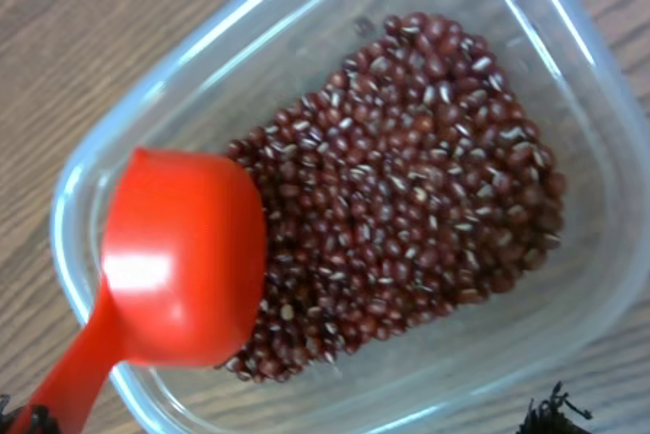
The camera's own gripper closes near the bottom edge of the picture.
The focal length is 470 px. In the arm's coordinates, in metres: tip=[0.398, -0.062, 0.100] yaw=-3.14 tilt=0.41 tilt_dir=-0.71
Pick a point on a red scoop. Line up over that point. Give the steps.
Red scoop: pixel (184, 237)
Spot straight below the gripper: (362, 324)
Gap right in the image: about -0.037 m
Gap up in the image: about 0.035 m
Image right, in the arm's axes = (cos(yaw), sin(yaw)) = (cos(-3.14), sin(-3.14)) = (-1.000, -0.002)
Image up, in the arm's axes = (-sin(yaw), cos(yaw)) = (0.002, -1.000)
Move = gap right * image right + gap up * image up = -0.037 * (-1.000, -0.002) + 0.035 * (0.002, -1.000) = (0.037, -0.035) m
Goal = tip + move = (0.398, -0.062) + (0.037, -0.035) = (0.435, -0.097) m
Distance to move = sqrt(0.037^2 + (-0.035)^2) = 0.051 m
Lined up to begin with (within 0.02 m)? 0.051 >= 0.02, so no
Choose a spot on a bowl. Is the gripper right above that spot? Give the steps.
Bowl: pixel (610, 161)
Spot straight below the gripper: (362, 324)
Gap right in the image: about 0.060 m
Gap up in the image: about 0.054 m
Image right, in the arm's axes = (cos(yaw), sin(yaw)) = (cos(-3.14), sin(-3.14)) = (-1.000, -0.002)
Image up, in the arm's axes = (-sin(yaw), cos(yaw)) = (0.002, -1.000)
Move = gap right * image right + gap up * image up = 0.060 * (-1.000, -0.002) + 0.054 * (0.002, -1.000) = (-0.060, -0.054) m
Goal = tip + move = (0.398, -0.062) + (-0.060, -0.054) = (0.338, -0.116) m
Distance to move = sqrt((-0.060)^2 + (-0.054)^2) = 0.081 m
Lined up (within 0.02 m)? 0.081 >= 0.02, so no
